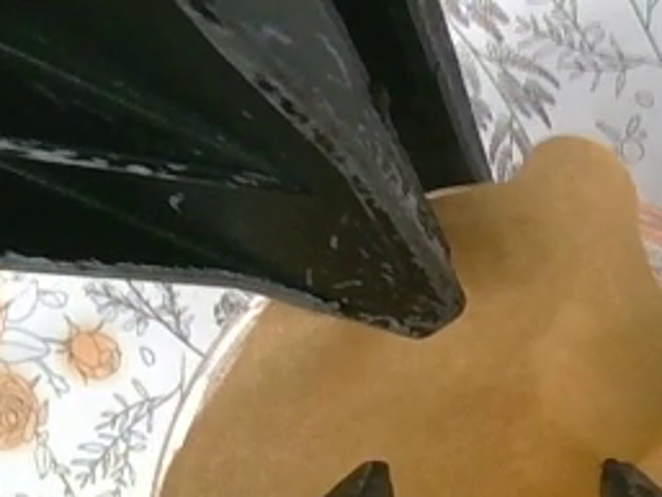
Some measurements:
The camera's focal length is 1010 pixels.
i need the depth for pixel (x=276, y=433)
5.8 inches

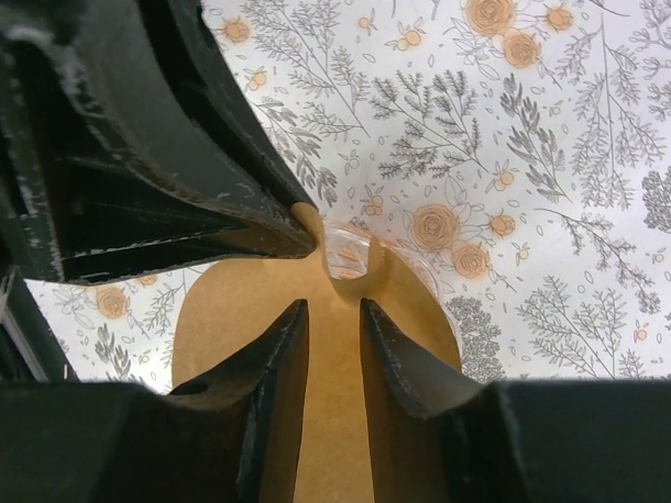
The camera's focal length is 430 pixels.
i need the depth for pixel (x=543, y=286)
13.9 inches

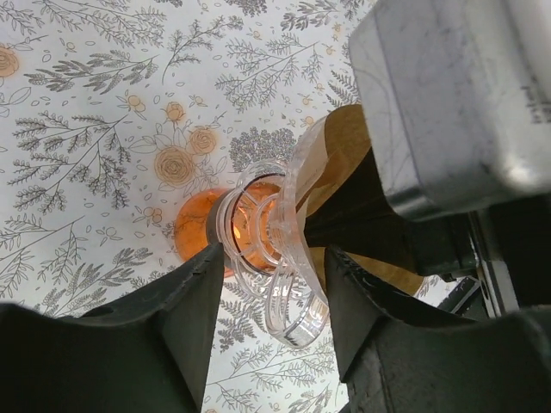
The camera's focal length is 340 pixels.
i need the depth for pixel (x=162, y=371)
2.8 inches

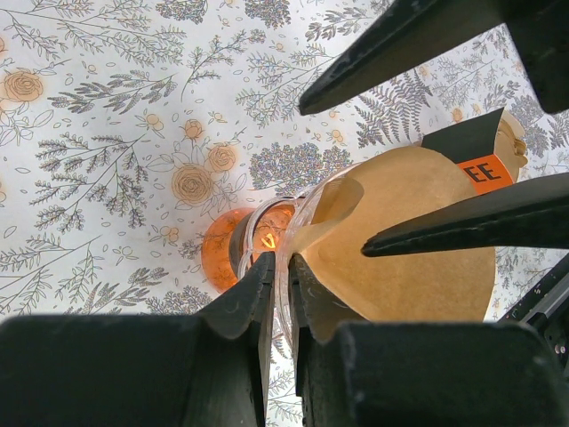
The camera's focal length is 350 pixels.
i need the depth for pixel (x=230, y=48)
14.6 inches

